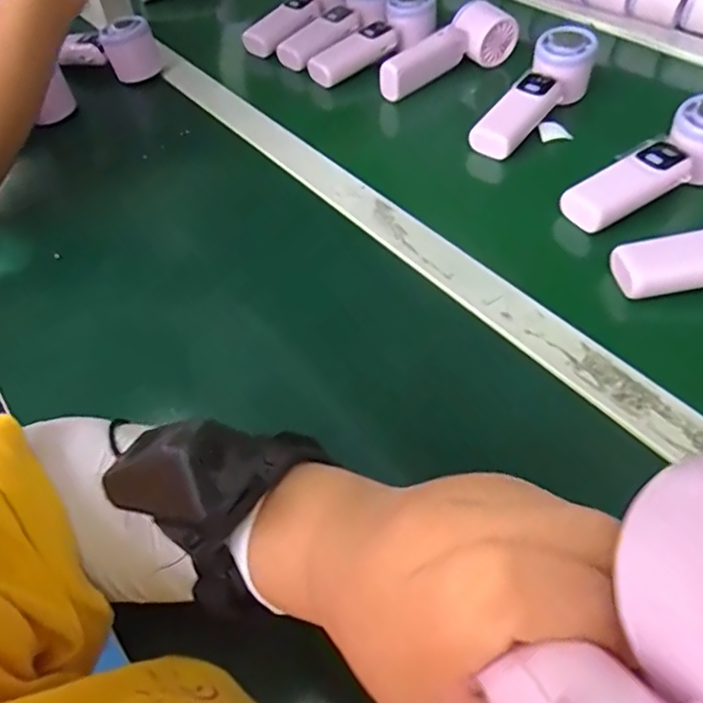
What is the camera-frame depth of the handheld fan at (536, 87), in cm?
57.7
